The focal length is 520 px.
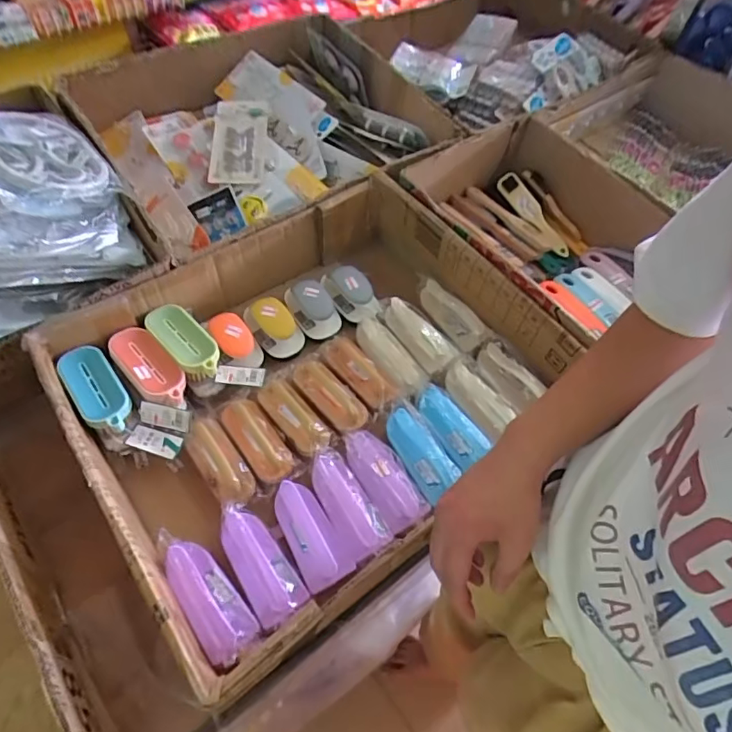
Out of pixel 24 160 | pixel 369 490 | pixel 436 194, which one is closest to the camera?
pixel 369 490

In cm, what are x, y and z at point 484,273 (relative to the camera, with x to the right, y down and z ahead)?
(17.0, -13.2, 74.9)

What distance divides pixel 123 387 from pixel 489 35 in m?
0.980

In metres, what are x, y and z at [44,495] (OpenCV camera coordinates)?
(-0.448, 0.181, 0.726)

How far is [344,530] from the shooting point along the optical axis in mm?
620

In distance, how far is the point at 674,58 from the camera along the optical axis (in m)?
1.001

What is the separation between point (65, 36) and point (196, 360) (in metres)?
1.731

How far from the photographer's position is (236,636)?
0.547 metres

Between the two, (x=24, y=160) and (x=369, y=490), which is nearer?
(x=369, y=490)

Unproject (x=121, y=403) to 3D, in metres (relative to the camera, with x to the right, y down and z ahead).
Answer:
(-0.313, 0.048, 0.666)

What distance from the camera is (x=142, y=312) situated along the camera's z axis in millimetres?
746

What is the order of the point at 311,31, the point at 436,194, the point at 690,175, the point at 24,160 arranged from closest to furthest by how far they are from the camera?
the point at 24,160, the point at 436,194, the point at 690,175, the point at 311,31

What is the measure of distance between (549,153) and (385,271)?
352mm

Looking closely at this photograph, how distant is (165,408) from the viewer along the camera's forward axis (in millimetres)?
689

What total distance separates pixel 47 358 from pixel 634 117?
3.723 feet

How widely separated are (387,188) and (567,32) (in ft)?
1.720

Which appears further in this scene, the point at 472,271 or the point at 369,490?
the point at 472,271

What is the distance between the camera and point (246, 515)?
2.053 feet

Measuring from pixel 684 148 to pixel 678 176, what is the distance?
0.077 meters

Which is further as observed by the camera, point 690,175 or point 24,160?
point 690,175

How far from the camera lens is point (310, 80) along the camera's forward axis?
3.721ft

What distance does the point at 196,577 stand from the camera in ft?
1.884

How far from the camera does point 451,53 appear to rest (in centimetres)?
108.1
